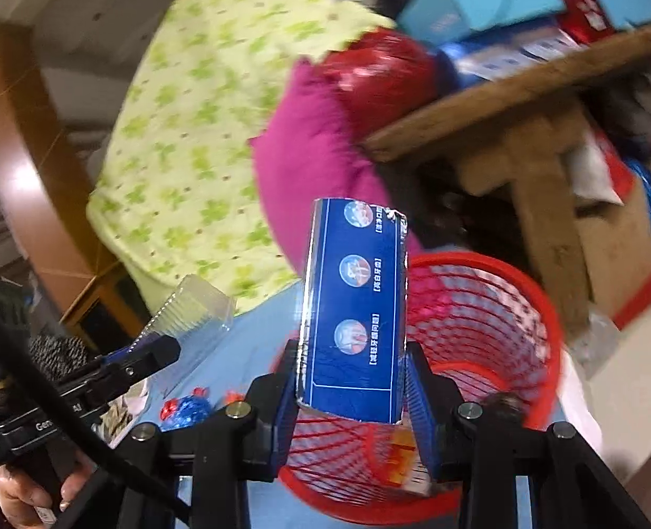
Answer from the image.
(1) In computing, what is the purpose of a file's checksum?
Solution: It helps check whether the file's data has been changed or corrupted.
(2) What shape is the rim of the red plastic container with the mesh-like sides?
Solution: round
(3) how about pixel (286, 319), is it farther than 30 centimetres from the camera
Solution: Yes.
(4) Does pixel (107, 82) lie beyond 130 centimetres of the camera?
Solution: Yes.
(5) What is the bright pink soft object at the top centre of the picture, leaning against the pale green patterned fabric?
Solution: pillow
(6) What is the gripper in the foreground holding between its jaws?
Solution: a blue box or packet
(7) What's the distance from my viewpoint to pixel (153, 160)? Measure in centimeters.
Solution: 118.4
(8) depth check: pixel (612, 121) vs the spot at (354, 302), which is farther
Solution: pixel (612, 121)
